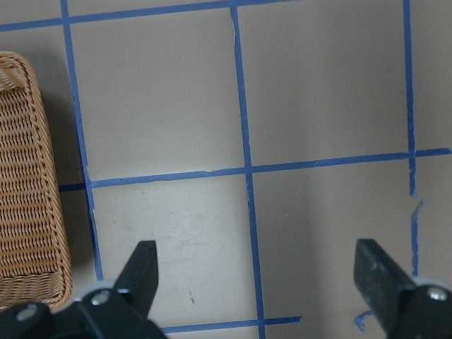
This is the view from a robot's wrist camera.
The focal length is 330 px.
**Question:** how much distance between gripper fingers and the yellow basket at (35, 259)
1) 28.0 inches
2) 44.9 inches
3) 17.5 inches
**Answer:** 3

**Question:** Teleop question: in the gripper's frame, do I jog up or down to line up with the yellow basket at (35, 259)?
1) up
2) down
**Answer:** 2

